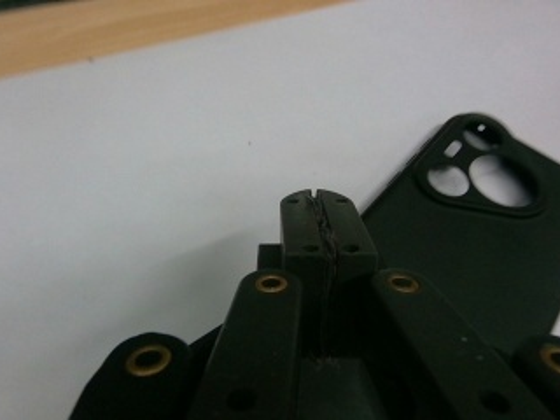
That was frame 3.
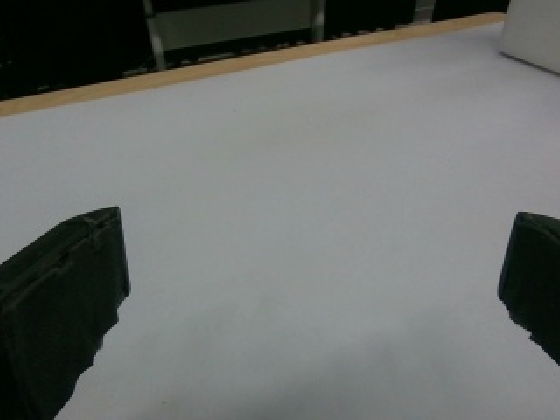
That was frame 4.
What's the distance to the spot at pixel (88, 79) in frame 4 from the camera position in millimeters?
1638mm.
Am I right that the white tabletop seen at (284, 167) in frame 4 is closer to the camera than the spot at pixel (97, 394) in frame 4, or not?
No.
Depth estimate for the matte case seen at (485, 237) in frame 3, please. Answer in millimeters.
147mm.
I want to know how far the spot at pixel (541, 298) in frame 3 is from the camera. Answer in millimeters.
136mm.
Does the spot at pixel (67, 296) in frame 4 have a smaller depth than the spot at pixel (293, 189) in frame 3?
Yes.
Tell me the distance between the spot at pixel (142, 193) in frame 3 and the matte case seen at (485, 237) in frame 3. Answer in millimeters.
138mm.
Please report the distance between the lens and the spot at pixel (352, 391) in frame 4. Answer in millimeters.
150mm.
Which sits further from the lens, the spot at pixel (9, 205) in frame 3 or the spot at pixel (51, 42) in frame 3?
The spot at pixel (51, 42) in frame 3.
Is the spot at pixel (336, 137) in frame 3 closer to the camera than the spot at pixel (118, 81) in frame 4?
Yes.
